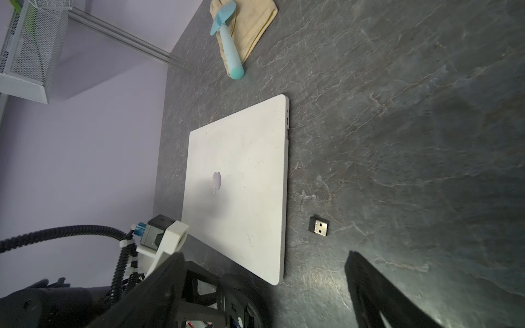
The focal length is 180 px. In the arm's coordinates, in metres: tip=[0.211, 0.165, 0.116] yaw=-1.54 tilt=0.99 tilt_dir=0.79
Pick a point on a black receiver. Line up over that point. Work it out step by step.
Black receiver: pixel (318, 225)
Spot straight below the gripper: (350, 236)
Offset right in the picture ≈ -0.029 m
Offset up in the picture ≈ 0.006 m
Picture right, in the arm's axes = (cos(yaw), sin(yaw)) = (cos(-1.54), sin(-1.54)) = (0.031, -1.000)
Picture up, in the arm's axes = (-sin(yaw), cos(yaw)) = (1.000, 0.031)
Move = offset right * picture right + offset up * picture up = -0.029 * (0.031, -1.000) + 0.006 * (1.000, 0.031) = (0.005, 0.029) m
Goal = tip + move = (0.211, 0.165) + (0.005, 0.029) = (0.216, 0.194) m
Length of the move = sqrt(0.005^2 + 0.029^2) = 0.029 m
Lined up to begin with (within 0.02 m)? 0.029 >= 0.02, so no
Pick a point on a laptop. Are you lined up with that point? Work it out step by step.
Laptop: pixel (235, 182)
Spot straight below the gripper: (350, 236)
Offset right in the picture ≈ -0.162 m
Offset up in the picture ≈ 0.053 m
Picture right, in the arm's axes = (cos(yaw), sin(yaw)) = (cos(-1.54), sin(-1.54)) = (0.031, -1.000)
Picture up, in the arm's axes = (-sin(yaw), cos(yaw)) = (1.000, 0.031)
Move = offset right * picture right + offset up * picture up = -0.162 * (0.031, -1.000) + 0.053 * (1.000, 0.031) = (0.048, 0.164) m
Goal = tip + move = (0.211, 0.165) + (0.048, 0.164) = (0.259, 0.329) m
Length of the move = sqrt(0.048^2 + 0.164^2) = 0.171 m
Lined up (within 0.02 m)? 0.171 >= 0.02, so no
